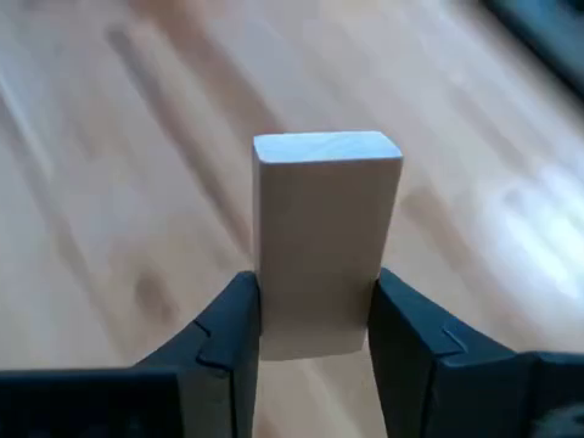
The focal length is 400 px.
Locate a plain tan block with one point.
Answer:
[325,219]

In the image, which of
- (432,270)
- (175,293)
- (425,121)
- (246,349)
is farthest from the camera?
(425,121)

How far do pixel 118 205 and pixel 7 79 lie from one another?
0.429 feet

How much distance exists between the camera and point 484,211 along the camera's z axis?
13.25 inches

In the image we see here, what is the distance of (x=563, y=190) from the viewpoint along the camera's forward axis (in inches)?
14.70

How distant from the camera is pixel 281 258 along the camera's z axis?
90 millimetres

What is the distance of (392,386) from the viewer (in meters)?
0.08

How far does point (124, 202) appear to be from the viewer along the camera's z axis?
0.26 meters

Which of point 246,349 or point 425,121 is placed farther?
point 425,121

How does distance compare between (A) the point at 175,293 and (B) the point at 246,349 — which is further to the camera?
(A) the point at 175,293

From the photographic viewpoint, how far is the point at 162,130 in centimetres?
28.7

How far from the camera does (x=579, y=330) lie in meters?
0.31

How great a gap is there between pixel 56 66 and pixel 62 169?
0.306ft

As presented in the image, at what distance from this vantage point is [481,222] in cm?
33.0

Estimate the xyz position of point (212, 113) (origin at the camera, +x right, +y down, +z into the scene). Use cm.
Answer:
(-6.2, -8.2, 30.5)

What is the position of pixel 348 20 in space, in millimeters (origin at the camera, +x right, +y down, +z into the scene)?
(56, -199, 398)

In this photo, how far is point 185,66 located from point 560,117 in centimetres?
37.6

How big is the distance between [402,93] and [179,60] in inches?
7.91
